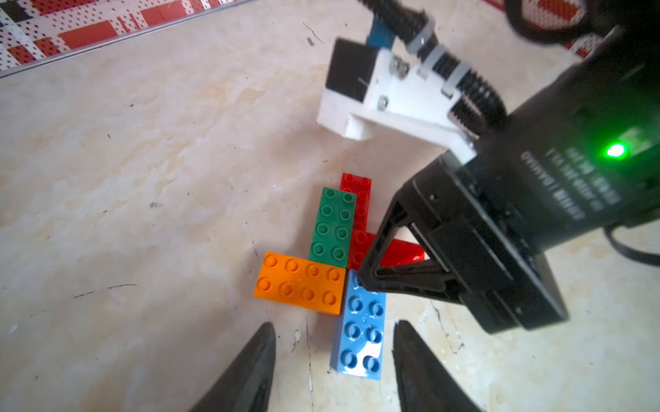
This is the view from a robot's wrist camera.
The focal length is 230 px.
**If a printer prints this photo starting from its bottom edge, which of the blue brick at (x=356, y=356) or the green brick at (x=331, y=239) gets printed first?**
The blue brick

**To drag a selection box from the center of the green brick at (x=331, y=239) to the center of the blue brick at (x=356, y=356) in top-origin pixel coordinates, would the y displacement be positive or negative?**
Positive

